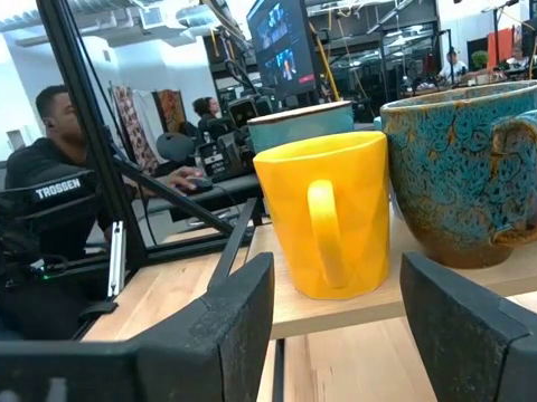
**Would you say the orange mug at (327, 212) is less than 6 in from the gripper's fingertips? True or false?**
true

